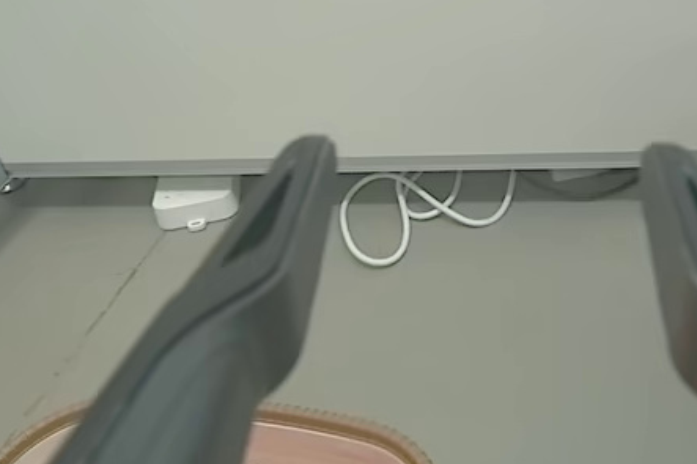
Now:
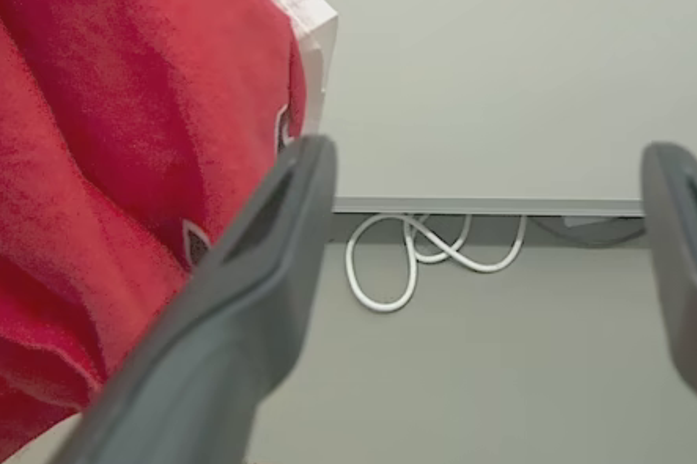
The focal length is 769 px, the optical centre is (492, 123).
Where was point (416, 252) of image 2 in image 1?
[408, 209]
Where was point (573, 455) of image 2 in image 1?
[566, 393]
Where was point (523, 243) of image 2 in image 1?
[512, 197]
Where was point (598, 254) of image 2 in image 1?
[586, 206]
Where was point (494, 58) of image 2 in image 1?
[480, 16]
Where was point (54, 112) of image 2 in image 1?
moved
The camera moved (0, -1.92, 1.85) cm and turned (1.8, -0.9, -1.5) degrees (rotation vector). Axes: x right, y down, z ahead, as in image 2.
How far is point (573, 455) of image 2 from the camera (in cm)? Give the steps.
Same point in image 1: (566, 393)
Lens distortion: small
Corrected for the turn = (566, 393) rotated by (-1.8, 0.9, 1.5) degrees = (572, 423)
Parallax in y = 423 - 455 = -32 px
Pixels from centre = 423 - 123 = 300 px
Depth = (focal length * move down - pixels from centre * move ahead) / parallax = (769 * (-1.92) - 300 * 1.85) / (-32) = (-1476.48 - 555) / (-32) = -2031.48 / (-32) = 63.5 cm
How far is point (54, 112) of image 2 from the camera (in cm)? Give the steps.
Same point in image 1: it moved, so can't triangulate
Estimated depth: about 16.1 cm
